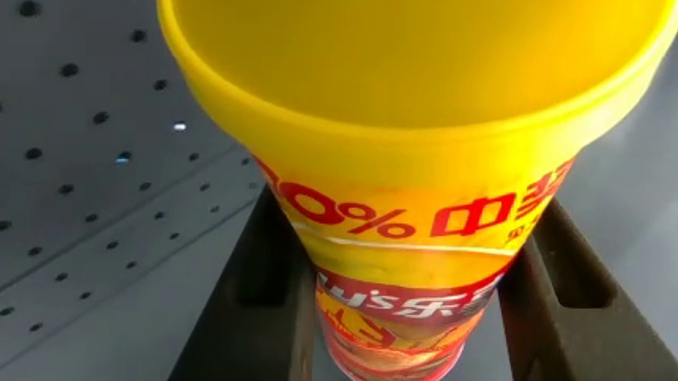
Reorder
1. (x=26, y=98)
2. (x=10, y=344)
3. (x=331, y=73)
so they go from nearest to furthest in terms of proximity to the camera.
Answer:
(x=331, y=73), (x=26, y=98), (x=10, y=344)

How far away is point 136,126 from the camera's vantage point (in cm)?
22.0

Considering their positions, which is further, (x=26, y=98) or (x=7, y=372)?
(x=7, y=372)

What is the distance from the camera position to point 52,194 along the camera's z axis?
0.213m

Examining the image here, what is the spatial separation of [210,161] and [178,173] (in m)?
0.016

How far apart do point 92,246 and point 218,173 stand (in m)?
0.066

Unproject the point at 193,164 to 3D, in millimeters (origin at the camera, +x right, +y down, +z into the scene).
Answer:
(-71, -13, 252)

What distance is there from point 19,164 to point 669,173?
33.2cm

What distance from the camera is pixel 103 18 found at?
18.2 cm

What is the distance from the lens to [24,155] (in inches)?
7.70

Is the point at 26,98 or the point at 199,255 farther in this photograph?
the point at 199,255

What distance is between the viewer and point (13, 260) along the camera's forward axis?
0.219 metres

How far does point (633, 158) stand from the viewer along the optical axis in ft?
0.996

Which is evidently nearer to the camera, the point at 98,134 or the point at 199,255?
the point at 98,134

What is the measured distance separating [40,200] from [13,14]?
7.8 cm

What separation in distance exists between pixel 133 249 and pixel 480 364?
0.581 feet

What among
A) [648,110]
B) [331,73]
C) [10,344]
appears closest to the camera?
[331,73]

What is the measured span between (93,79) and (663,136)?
318 millimetres

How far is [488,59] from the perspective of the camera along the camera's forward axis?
2.05 inches

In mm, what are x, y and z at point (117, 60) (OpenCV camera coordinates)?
(-84, -49, 196)

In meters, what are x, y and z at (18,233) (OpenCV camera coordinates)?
(-0.129, 0.017, 0.213)

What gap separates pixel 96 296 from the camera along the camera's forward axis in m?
0.264

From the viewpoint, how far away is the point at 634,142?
31.0 centimetres
